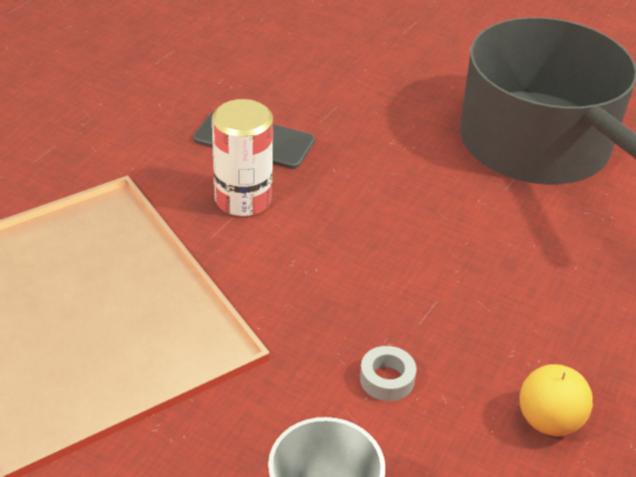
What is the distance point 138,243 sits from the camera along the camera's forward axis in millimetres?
1113

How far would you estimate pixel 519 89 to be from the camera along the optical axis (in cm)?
136.0

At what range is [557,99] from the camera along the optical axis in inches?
53.25

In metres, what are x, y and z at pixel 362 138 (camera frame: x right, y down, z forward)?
(0.056, -0.126, 1.277)

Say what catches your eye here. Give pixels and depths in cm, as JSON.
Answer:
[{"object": "pot", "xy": [551, 79], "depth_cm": 134.3}, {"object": "can", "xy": [242, 157], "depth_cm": 109.6}]

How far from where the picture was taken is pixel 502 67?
132.7 centimetres

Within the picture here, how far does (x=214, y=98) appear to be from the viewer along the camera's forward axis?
4.354ft

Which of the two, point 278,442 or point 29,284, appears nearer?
point 278,442

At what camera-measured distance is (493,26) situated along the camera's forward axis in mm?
1270

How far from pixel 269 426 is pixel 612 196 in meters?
0.534

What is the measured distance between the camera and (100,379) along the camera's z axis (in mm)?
972

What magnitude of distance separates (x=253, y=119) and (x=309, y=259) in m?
0.165

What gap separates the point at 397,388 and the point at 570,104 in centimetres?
56.6

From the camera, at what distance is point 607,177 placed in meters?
1.241

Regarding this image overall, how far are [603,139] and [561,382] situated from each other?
1.293 ft

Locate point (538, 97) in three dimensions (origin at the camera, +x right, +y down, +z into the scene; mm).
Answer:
(295, -189, 1354)

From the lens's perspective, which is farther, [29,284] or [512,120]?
[512,120]

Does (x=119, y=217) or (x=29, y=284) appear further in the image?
(x=119, y=217)
